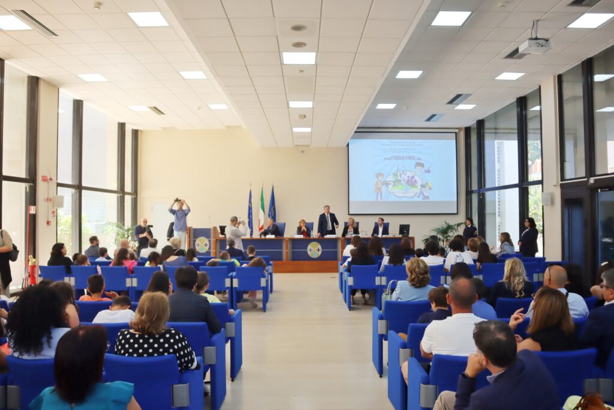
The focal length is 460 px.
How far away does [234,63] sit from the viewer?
7824mm

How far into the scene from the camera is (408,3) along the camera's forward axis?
18.6 ft

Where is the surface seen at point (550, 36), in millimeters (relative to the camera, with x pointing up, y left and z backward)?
(2880, -4167, -7836)

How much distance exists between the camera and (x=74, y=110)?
40.3 feet

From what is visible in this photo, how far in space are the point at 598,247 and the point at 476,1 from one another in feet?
18.6

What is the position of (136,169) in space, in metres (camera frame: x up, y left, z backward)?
(1.25, 6.04, -16.22)

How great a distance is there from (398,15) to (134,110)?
9.40 m

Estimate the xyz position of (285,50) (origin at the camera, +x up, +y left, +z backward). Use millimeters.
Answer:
(2458, 349, -7312)

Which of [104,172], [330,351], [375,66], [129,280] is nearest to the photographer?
[330,351]

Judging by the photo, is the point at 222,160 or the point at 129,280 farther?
the point at 222,160

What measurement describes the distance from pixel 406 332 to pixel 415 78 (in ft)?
24.5

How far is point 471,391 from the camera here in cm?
210

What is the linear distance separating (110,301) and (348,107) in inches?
312

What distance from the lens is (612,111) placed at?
862 centimetres

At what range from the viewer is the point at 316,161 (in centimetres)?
1653

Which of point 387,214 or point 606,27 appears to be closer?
point 606,27

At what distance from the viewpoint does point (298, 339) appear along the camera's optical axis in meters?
5.86

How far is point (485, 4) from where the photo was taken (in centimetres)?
668

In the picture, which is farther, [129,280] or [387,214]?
[387,214]

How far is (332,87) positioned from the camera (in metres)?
9.21

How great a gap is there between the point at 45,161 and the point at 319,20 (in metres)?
7.83

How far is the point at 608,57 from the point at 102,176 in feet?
44.3

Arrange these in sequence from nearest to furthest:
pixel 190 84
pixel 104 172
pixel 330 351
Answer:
1. pixel 330 351
2. pixel 190 84
3. pixel 104 172
